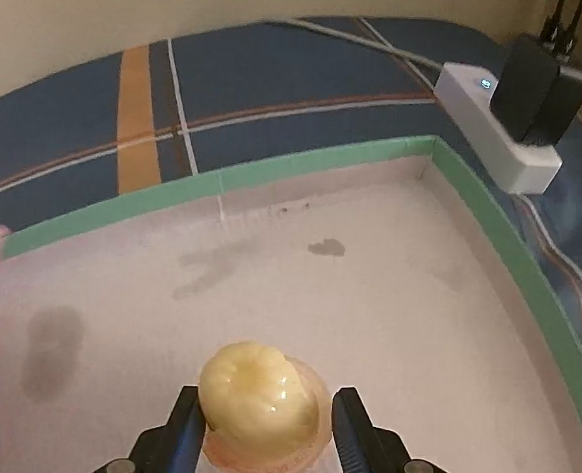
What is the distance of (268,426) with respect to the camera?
0.094 meters

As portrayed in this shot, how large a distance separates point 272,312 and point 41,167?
0.187 metres

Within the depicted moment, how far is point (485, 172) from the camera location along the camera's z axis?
0.233 meters

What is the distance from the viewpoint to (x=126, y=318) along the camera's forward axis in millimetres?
156

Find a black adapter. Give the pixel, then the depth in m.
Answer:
[532, 92], 0.185 m

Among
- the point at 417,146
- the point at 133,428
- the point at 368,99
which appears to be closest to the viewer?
the point at 133,428

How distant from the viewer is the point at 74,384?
0.136 m

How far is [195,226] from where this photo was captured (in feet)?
0.609

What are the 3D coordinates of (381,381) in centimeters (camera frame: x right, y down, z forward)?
(3.8, 5.8, 14.6)

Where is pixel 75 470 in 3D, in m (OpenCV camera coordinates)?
(-0.086, 0.090, 0.115)

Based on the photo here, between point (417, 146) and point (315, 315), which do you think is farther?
point (417, 146)

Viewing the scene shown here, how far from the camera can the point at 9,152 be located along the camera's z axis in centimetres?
23.0

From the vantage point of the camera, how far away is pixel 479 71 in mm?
263

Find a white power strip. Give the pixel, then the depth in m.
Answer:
(495, 130), 0.219 m

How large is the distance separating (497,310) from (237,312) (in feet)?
0.412

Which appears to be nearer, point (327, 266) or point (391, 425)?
point (391, 425)

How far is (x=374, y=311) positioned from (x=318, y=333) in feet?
0.089

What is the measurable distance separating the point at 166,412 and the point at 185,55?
28.6 cm

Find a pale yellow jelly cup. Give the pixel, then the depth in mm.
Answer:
(258,406), 93 mm

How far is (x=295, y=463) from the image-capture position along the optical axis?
10.4 cm
